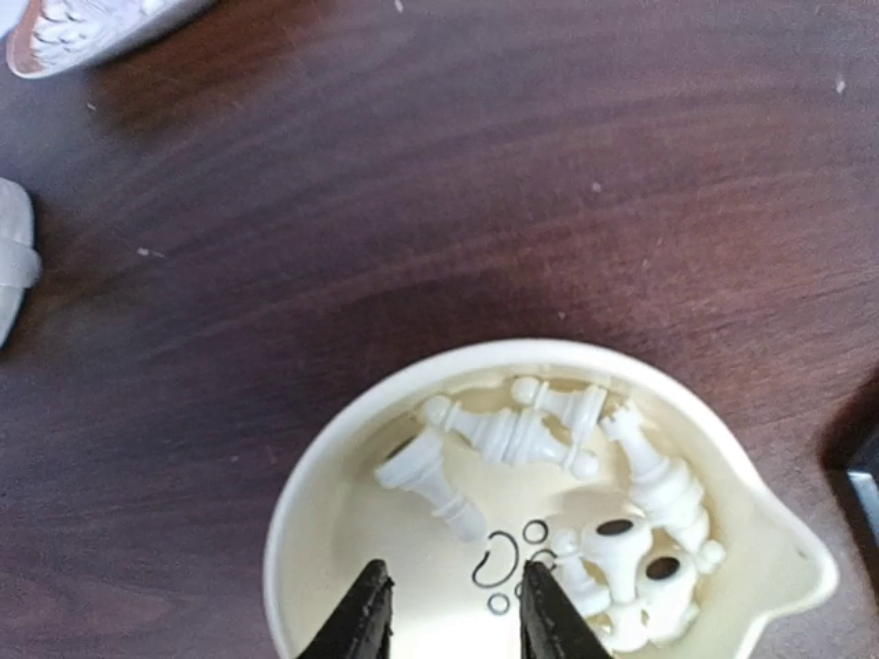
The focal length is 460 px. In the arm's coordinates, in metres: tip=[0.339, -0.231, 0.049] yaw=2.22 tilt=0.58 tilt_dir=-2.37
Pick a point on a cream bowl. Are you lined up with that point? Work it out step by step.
Cream bowl: at (337, 521)
Going straight down, the gripper lands at: (464, 548)
Gap right in the image: about -0.033 m
Gap up in the image: about 0.009 m
Image right, in the arm's axes = (cos(yaw), sin(yaw)) = (cos(2.22), sin(2.22)) = (-0.605, 0.797)
Image up, in the arm's axes = (-sin(yaw), cos(yaw)) = (-0.797, -0.605)
Move = gap right * image right + gap up * image up = -0.033 * (-0.605, 0.797) + 0.009 * (-0.797, -0.605) = (0.013, -0.032) m
Goal = tip + move = (0.339, -0.231) + (0.013, -0.032) = (0.352, -0.263) m
Distance to move = sqrt(0.013^2 + (-0.032)^2) = 0.035 m
Lined up (within 0.02 m)? 0.035 >= 0.02, so no
